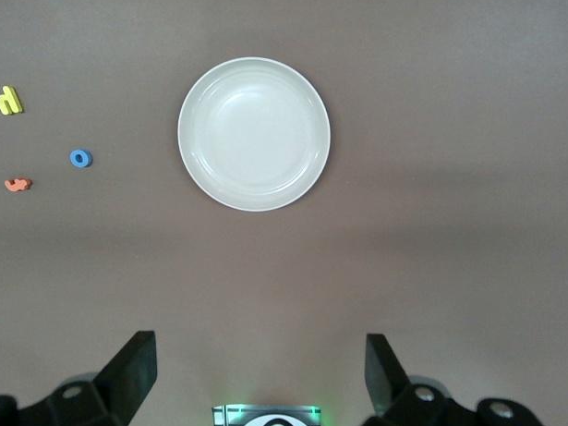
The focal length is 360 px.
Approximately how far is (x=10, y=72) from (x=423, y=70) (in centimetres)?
53.5

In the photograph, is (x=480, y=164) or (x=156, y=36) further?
(x=480, y=164)

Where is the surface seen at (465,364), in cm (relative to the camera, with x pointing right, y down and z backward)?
(31.4, 26.2, -61.0)

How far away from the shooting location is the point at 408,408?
0.10m

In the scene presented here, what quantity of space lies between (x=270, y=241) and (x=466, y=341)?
374mm

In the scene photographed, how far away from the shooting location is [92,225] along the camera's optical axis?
1.758 ft

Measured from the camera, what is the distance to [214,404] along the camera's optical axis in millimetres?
652

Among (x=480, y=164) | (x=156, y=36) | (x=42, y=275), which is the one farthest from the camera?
(x=42, y=275)

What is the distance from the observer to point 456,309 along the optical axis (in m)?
0.57

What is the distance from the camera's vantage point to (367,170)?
1.638 feet

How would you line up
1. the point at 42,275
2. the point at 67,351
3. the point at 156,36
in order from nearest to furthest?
the point at 156,36
the point at 42,275
the point at 67,351

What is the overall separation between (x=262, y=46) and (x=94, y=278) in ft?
1.42

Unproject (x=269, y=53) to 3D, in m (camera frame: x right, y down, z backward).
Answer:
(-0.019, -0.203, -0.451)

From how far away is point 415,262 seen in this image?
54.6cm

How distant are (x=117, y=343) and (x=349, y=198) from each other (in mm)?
460

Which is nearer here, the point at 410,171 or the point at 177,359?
the point at 410,171

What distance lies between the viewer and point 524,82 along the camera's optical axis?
0.46 meters

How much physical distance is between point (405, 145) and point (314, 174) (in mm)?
132

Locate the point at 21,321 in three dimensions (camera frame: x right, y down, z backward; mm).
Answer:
(-438, 180, -596)

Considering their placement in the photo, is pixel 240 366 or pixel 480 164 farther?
pixel 240 366

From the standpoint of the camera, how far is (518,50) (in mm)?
443

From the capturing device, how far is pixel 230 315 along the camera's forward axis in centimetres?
58.6

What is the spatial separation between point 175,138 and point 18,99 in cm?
21.1
